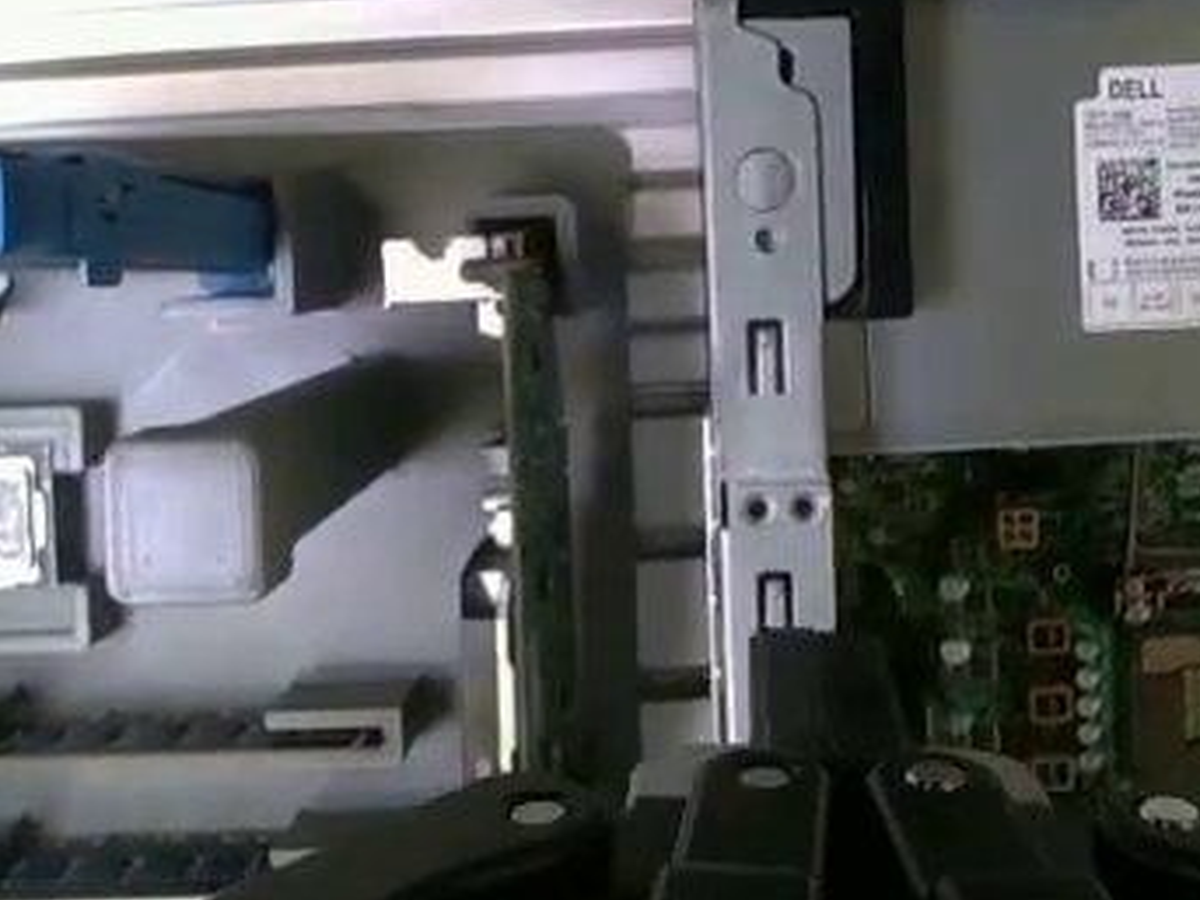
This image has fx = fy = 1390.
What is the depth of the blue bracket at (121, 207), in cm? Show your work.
Real span ≈ 2.3 cm
Edges: (117, 283), (125, 160)
Span in pixels = √((125 - 117)² + (283 - 160)²) = 123 px
Distance = focal length × real span / span in pixels = 1390 × 2.3 / 123 = 26.0 cm
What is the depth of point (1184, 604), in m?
0.367
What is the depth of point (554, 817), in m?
0.106
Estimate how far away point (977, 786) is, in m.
0.115
